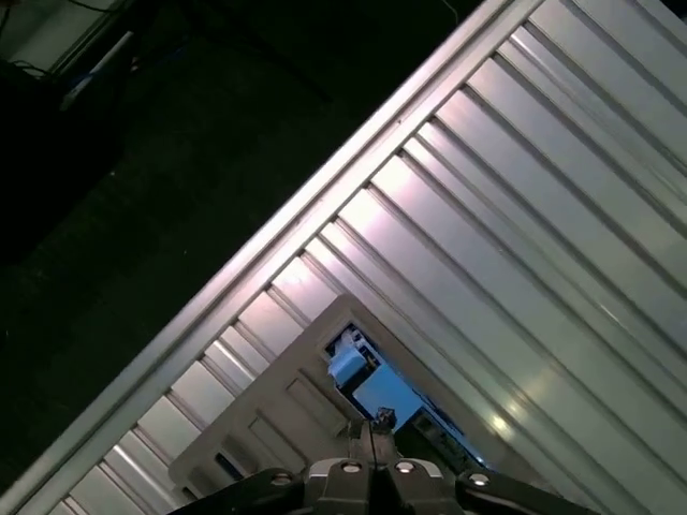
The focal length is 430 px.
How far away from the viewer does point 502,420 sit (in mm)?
349

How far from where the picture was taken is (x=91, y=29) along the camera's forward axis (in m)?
1.05

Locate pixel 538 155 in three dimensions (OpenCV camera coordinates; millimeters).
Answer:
(166, -92, 359)

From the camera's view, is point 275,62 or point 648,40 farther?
point 275,62

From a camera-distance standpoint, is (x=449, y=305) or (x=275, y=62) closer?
(x=449, y=305)

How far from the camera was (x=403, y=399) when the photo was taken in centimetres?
19.4

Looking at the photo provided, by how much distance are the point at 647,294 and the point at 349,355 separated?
298mm

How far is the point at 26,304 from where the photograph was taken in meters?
1.14

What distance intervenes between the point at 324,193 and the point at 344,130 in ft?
2.84

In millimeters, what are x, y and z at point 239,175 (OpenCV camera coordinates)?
(-279, -241, 1161)

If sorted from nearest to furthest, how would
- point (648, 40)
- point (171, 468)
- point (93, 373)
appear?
point (171, 468)
point (648, 40)
point (93, 373)

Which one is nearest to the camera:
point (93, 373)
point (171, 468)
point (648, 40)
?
point (171, 468)

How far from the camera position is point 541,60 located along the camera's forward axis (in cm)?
36.3

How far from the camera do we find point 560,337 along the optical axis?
1.154 ft

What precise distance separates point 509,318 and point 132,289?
106.2 cm

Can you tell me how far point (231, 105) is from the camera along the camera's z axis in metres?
1.18

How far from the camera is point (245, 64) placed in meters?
1.18

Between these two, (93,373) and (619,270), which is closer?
(619,270)

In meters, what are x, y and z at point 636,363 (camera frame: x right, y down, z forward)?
(0.245, 0.083, 0.351)

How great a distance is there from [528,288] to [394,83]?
97.6 cm

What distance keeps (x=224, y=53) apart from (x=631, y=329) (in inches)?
47.14

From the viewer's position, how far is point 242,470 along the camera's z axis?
324 millimetres

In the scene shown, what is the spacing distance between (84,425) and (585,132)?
48.5 cm
